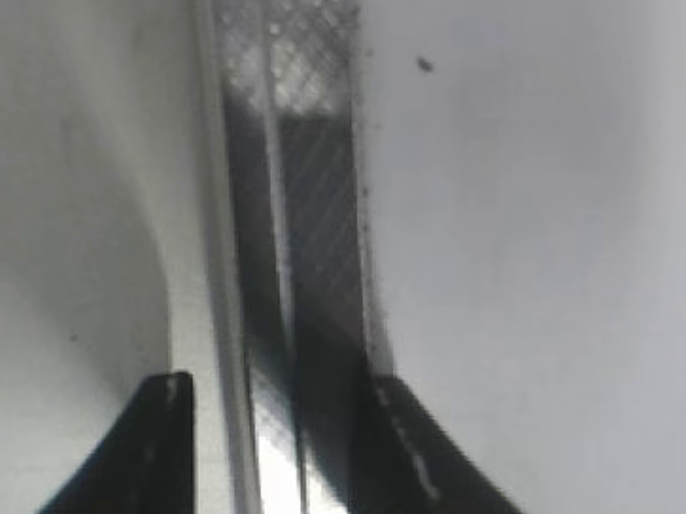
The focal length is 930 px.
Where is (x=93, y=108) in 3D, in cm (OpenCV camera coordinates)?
(-2.8, -1.7, 10.2)

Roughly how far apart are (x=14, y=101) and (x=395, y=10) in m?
0.044

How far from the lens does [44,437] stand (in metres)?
0.115

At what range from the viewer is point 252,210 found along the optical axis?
109mm

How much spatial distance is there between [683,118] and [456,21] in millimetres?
31

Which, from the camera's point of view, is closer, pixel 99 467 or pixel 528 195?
pixel 99 467

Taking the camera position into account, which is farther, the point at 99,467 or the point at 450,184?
the point at 450,184

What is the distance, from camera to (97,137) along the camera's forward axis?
10.3 centimetres

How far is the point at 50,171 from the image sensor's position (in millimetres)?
103

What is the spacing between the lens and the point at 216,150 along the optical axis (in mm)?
107

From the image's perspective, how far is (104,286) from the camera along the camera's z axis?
110 mm

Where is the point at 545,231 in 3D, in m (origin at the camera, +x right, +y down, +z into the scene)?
(0.025, -0.003, 0.119)

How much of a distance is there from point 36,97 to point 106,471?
4.1cm

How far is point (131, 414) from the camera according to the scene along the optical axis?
0.337ft

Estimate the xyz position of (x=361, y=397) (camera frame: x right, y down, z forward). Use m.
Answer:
(0.002, 0.016, 0.111)

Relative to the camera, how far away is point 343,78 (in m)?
0.106

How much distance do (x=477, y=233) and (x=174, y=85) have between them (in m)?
0.041

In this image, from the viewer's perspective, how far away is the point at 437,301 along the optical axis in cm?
11.9

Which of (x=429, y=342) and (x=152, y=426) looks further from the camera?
(x=429, y=342)

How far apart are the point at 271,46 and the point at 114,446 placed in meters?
0.046
